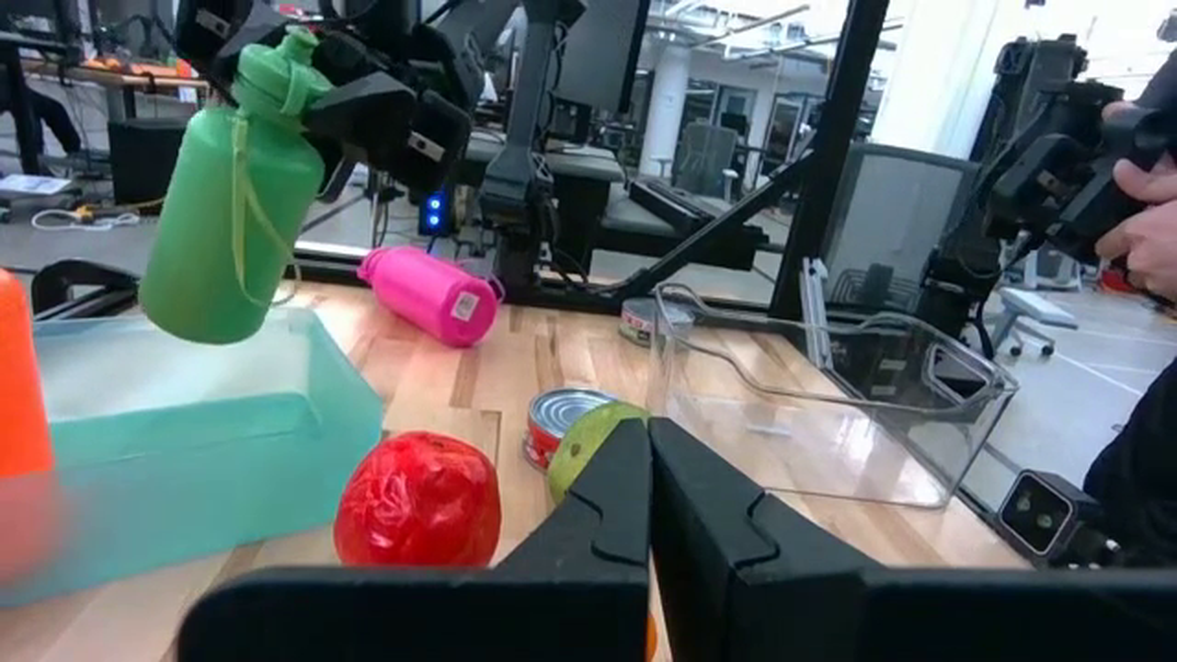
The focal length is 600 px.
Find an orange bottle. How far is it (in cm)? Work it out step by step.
Pixel: (26, 449)
Endpoints: (26, 302), (26, 473)
Size in the image = 473 − 302 = 171 px
Real size ≈ 7.3 cm
Distance from the camera = focal length × real size ÷ size in the image = 600 × 7.3 ÷ 171 = 25.6 cm
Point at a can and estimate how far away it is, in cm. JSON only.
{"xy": [561, 405], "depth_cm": 44.5}
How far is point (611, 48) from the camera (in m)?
1.024
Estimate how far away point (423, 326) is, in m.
0.596
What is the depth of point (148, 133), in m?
3.468
